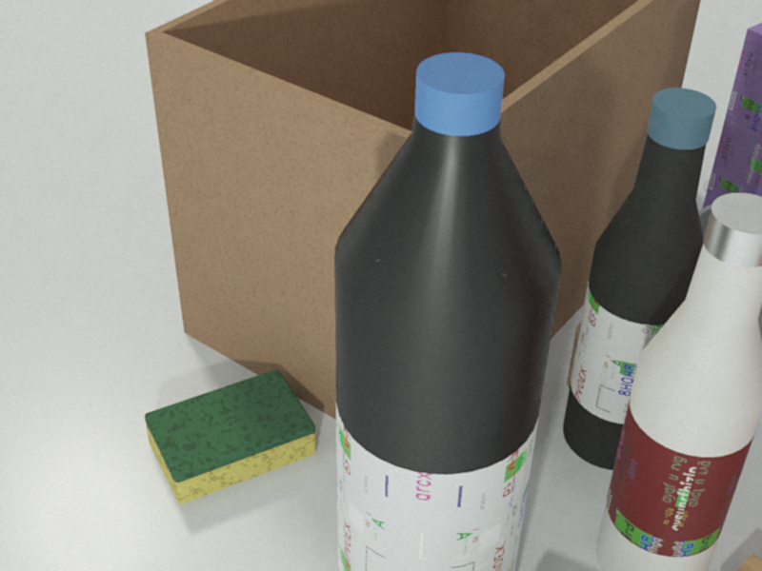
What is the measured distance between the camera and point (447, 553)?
464 millimetres

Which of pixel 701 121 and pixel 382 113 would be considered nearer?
pixel 701 121

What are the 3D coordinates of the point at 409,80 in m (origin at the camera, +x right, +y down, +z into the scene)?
(0.022, -0.157, 0.823)

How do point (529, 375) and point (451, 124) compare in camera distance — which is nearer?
point (451, 124)

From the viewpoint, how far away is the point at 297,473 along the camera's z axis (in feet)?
2.075

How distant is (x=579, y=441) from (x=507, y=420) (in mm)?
231

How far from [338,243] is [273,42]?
294mm

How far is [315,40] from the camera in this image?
70.7 cm

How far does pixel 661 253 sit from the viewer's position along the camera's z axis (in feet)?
1.787

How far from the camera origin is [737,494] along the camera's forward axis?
24.64 inches

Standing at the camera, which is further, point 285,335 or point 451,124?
point 285,335

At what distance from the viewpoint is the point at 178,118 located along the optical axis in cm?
60.9

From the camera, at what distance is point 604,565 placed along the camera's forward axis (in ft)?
1.898

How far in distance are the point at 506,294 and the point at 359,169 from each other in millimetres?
175

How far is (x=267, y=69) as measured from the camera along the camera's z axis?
67.8 centimetres

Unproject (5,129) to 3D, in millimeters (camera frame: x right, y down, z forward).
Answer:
(-325, -135, 928)

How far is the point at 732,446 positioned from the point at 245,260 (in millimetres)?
297
